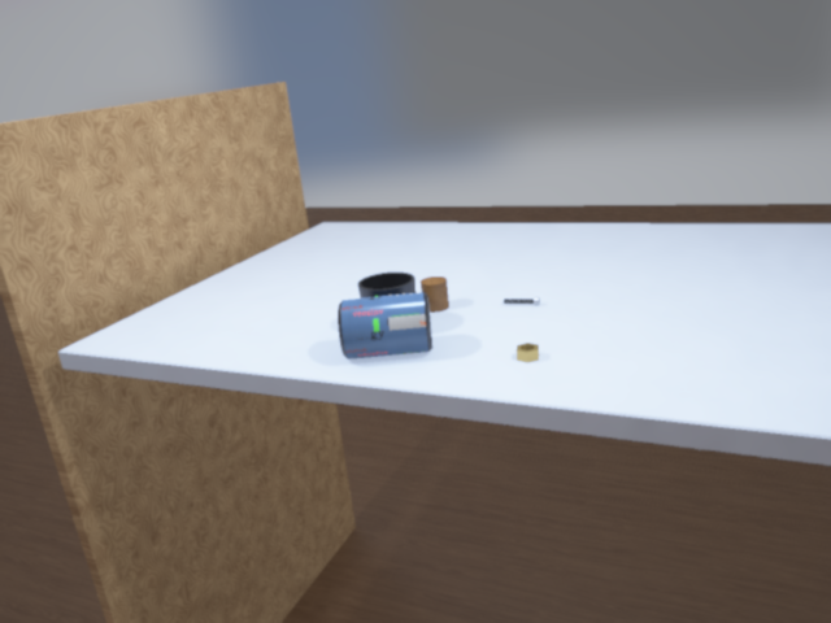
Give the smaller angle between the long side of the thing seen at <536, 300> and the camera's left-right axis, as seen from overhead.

around 18°

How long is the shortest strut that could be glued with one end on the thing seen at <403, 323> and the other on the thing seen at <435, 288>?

around 9.4 centimeters

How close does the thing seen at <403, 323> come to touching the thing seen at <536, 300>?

around 14.5 centimeters

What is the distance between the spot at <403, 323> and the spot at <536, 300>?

around 23.7 centimeters

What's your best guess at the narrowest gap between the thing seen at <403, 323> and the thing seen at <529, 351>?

around 10.2 centimeters

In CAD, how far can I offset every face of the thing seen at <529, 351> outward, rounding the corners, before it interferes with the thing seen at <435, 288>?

around 19.4 centimeters

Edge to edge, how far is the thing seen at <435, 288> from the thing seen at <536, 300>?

around 7.8 centimeters

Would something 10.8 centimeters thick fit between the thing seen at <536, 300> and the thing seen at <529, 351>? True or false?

true

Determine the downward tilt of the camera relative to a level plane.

around 20°

